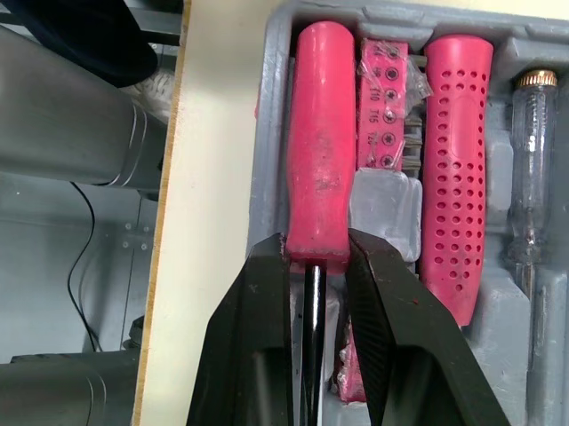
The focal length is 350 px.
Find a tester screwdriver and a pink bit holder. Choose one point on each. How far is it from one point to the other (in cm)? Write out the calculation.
Tester screwdriver: at (532, 177), depth ≈ 12.5 cm
Pink bit holder: at (384, 98), depth ≈ 12.0 cm
Difference across the image ≈ 6.2 cm
Depth difference = 12.5 - 12.0 = 0.5 cm
Straight-line distance = sqrt(difference across the image^2 + depth difference^2) = sqrt(6.2^2 + 0.5^2) = 6.2 cm
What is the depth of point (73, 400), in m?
0.28
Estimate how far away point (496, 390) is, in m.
0.12
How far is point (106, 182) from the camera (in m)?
0.30
